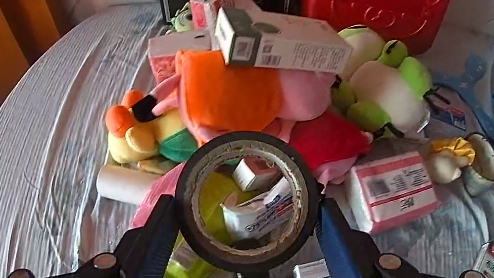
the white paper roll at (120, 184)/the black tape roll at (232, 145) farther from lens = the white paper roll
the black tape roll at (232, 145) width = 5.6 centimeters
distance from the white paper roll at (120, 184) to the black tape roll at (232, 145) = 29.9 centimeters
